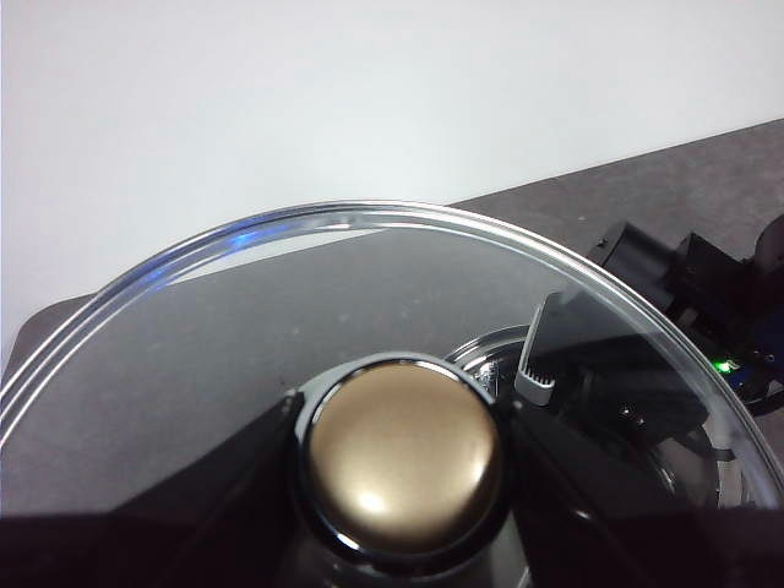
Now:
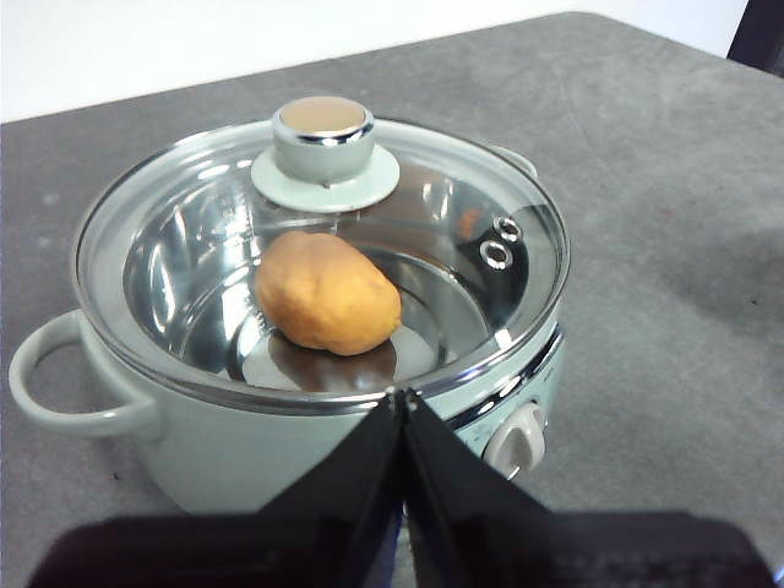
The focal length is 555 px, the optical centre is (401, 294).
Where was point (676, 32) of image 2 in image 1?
out of view
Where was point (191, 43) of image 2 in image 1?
[443, 179]
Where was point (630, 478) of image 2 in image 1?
out of view
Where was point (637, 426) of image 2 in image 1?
out of view
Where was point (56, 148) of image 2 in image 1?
[345, 267]
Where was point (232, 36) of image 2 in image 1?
[474, 171]
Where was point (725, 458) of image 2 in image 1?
out of view
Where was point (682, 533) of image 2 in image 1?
on the gripper
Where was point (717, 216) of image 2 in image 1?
out of view
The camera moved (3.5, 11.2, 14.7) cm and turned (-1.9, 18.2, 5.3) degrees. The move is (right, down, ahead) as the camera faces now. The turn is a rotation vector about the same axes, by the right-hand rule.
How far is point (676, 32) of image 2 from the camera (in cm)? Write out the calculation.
Match in image 1: out of view, so can't triangulate
Estimated depth ≈ 128.5 cm
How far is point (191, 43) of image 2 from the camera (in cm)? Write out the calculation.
Match in image 1: (443, 179)
Lens distortion: small
Corrected for the turn = (443, 179) rotated by (1.9, -18.2, -5.3) degrees = (251, 161)
Disparity in y = 161 − 43 = 118 px
Pixels from centre = 161 − 294 = -133 px
Depth = (focal length × move down − pixels from centre × move ahead) ÷ disparity = (555 × 11.2 − (-133) × 14.7) ÷ 118 = (6216 − (-1955.1)) ÷ 118 = 8171.1 ÷ 118 = 69.2 cm
